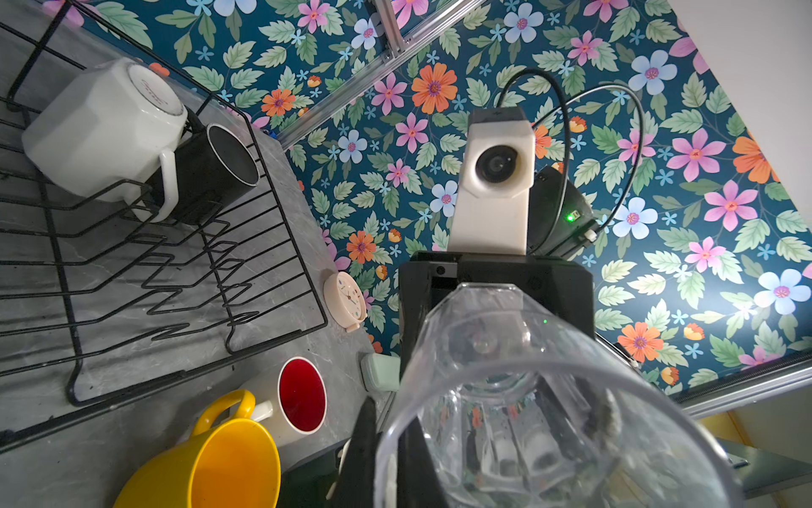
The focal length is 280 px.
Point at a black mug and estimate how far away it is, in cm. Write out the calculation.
Location: (215, 166)
Opposite edges: (196, 224), (229, 130)
Size in the image = √((229 - 196)² + (224 - 130)²) = 100 px
True size ≈ 12.0 cm
Depth = focal length · true size / size in the image = 280 · 12.0 / 100 = 33.6 cm
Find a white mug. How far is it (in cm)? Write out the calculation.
Location: (102, 136)
Opposite edges: (84, 197), (151, 71)
Size in the image = √((151 - 84)² + (197 - 71)²) = 143 px
True size ≈ 12.7 cm
Depth = focal length · true size / size in the image = 280 · 12.7 / 143 = 24.9 cm
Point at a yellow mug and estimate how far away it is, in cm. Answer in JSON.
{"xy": [221, 470], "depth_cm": 26.2}
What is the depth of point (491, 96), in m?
0.717
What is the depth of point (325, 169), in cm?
83.7
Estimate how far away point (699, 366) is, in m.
0.635
